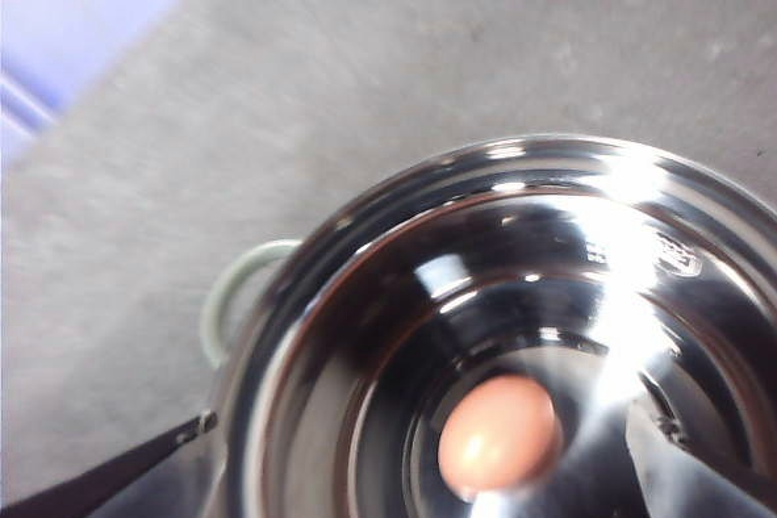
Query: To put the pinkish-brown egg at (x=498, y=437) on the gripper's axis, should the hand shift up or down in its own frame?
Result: down
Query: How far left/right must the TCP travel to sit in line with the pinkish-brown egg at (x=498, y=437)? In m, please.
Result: 0.029 meters right
